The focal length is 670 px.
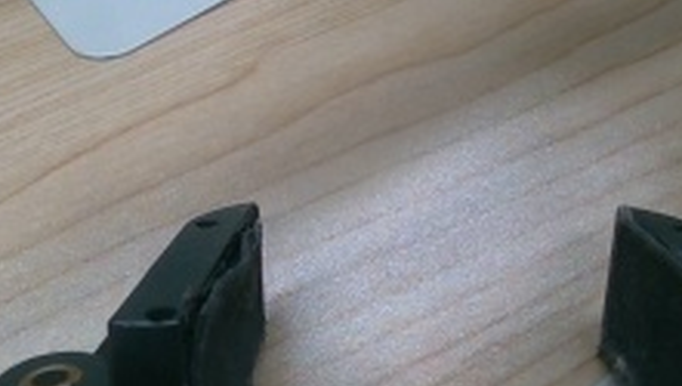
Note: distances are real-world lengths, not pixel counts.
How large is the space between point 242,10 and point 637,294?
0.102 meters

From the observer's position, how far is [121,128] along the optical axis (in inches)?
5.19

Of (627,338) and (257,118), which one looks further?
(257,118)

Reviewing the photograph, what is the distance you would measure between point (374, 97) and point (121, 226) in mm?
54

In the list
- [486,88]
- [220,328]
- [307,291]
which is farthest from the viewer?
[486,88]

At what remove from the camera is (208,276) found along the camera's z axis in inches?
2.91

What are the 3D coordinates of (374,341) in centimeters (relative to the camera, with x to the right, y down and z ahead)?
(0.6, 2.4, 10.7)

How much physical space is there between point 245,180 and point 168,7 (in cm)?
4.9

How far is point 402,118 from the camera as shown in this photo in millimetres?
131

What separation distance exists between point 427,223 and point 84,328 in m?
0.060

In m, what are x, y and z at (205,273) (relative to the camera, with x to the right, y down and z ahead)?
(-0.015, 0.009, 0.074)

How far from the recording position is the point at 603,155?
12.5cm

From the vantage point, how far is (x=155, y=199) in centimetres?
12.3

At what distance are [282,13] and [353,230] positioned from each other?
56mm

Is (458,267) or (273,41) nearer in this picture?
(458,267)

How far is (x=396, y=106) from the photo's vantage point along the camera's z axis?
13.3 centimetres

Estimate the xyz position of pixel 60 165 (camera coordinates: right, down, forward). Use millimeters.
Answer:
(-53, -5, 128)

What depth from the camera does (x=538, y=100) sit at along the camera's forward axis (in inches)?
5.22

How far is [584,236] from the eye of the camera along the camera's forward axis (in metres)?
0.116

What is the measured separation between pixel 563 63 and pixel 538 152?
0.024m

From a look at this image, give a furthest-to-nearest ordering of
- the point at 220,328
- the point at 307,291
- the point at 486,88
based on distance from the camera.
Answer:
the point at 486,88 > the point at 307,291 > the point at 220,328

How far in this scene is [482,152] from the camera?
0.414 feet
